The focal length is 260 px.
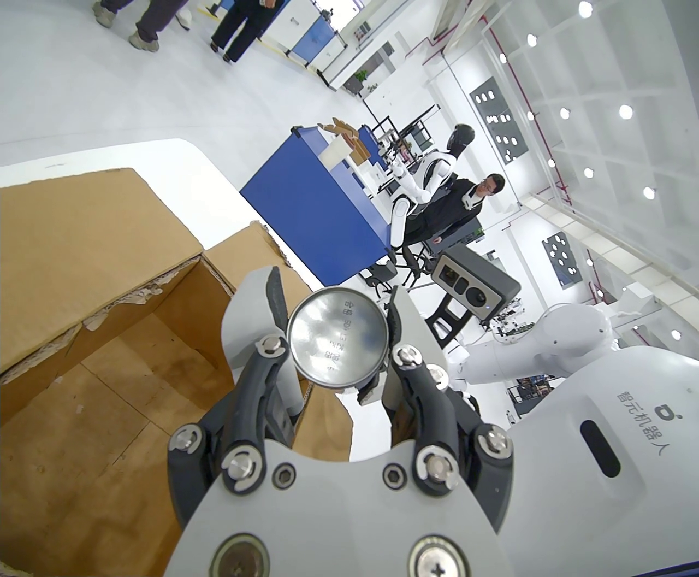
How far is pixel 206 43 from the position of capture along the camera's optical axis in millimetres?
2814

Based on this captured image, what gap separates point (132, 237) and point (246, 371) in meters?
0.260

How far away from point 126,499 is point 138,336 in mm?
199

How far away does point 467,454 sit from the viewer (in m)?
0.068

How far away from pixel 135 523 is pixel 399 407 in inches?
14.68

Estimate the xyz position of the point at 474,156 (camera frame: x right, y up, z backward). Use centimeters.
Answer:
(336.5, 336.1, -630.0)

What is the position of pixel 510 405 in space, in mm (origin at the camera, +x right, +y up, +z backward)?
(3484, -2279, -5130)

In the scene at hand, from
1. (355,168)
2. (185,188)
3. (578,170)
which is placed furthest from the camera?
(578,170)

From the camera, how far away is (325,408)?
363 mm

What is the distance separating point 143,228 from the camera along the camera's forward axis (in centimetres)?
26.8

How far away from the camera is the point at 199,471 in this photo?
6.2cm

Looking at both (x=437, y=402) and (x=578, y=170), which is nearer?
(x=437, y=402)

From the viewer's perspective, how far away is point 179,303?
375 mm

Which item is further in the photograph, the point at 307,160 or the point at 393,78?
the point at 393,78

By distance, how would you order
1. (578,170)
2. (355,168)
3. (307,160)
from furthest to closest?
(578,170)
(355,168)
(307,160)

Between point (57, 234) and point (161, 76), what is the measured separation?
266.1 centimetres

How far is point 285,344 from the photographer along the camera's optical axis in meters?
0.089

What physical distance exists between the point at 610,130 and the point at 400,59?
15.400ft

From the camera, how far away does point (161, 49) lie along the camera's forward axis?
2.087 meters

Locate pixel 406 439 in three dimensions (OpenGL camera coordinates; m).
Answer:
(0.021, -0.045, -0.078)

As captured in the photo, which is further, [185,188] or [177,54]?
[177,54]

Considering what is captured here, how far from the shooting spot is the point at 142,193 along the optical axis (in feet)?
0.929

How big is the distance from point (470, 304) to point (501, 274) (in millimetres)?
34
